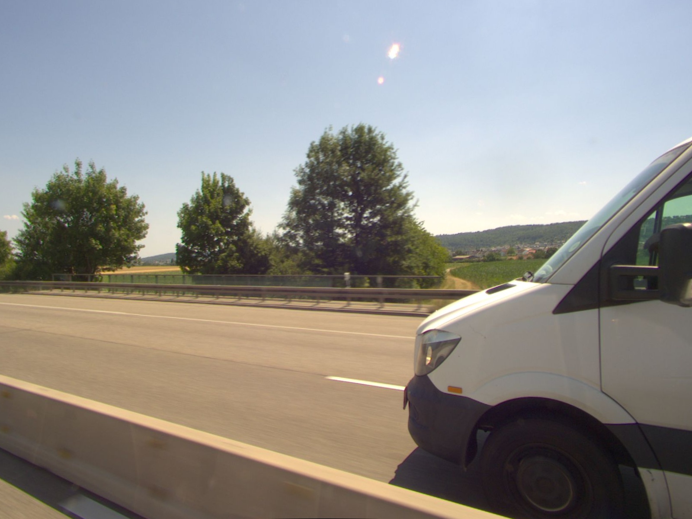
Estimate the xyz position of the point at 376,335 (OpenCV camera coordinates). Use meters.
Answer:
(0.70, 1.70, 9.83)

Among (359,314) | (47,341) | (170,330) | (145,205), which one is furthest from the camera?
(145,205)

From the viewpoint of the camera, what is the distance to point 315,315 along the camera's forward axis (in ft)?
46.0

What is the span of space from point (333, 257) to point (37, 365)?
22.2 metres

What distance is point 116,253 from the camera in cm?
3157

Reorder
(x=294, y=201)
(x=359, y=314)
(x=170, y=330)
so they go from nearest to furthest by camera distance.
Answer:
(x=170, y=330) → (x=359, y=314) → (x=294, y=201)

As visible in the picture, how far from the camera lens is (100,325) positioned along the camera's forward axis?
11.2 m

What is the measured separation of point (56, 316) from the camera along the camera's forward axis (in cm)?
1335

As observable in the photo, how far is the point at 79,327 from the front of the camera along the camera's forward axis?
10.9 m

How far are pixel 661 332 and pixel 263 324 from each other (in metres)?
10.5

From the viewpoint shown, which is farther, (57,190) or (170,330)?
(57,190)

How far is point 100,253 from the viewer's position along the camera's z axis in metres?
30.3

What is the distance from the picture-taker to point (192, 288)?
62.6ft

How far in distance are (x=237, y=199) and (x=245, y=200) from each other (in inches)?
24.1

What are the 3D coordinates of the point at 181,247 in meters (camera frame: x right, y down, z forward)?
(-12.85, -0.92, 32.39)

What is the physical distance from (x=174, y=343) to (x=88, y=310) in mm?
9022

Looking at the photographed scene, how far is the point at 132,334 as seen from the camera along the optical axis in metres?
9.90

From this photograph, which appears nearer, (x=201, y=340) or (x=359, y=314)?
(x=201, y=340)

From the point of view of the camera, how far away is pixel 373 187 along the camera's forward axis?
27.4 m

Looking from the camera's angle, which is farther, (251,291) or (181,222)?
(181,222)

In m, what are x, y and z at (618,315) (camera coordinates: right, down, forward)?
(1.40, 0.28, 2.27)

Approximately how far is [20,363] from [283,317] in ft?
24.8

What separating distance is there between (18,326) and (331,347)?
8841mm
